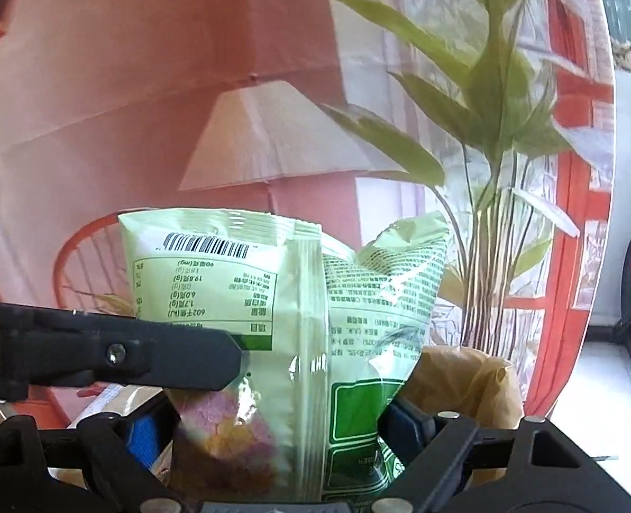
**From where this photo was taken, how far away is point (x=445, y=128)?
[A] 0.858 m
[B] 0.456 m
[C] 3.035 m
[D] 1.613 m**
B

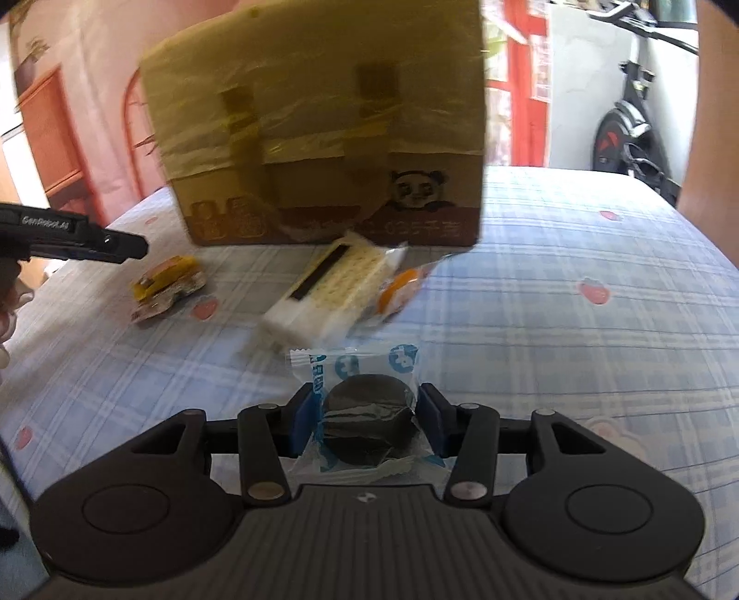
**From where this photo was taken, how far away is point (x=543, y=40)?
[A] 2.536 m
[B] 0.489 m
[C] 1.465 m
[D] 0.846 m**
B

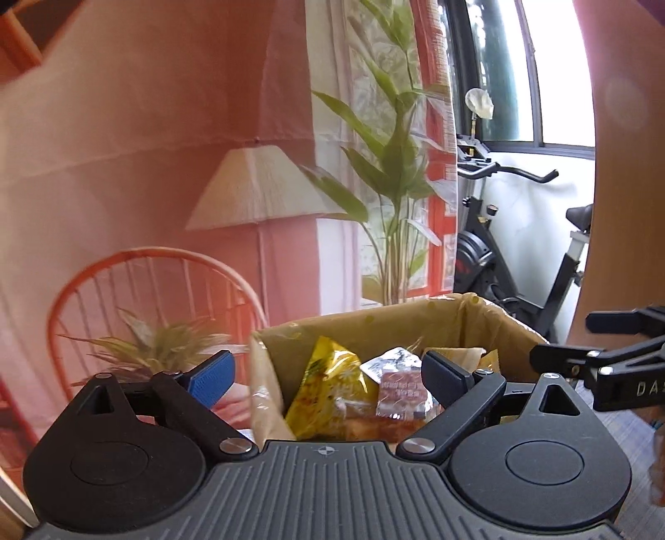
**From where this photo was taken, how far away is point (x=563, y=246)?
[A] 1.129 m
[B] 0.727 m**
A

